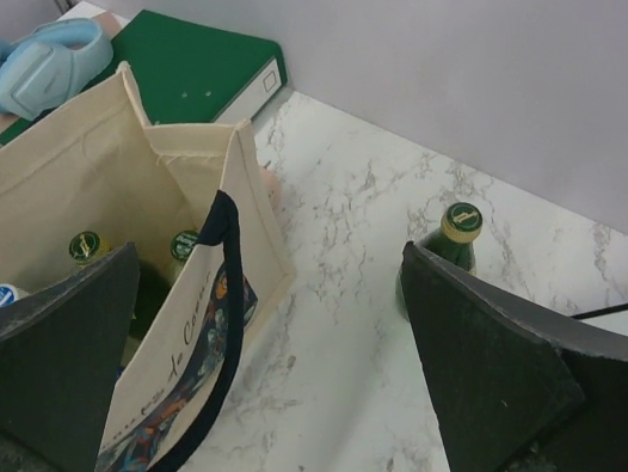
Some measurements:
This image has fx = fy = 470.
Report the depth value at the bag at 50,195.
Around 36.5 centimetres.

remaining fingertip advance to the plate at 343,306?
I can't tell, because I don't see any plate.

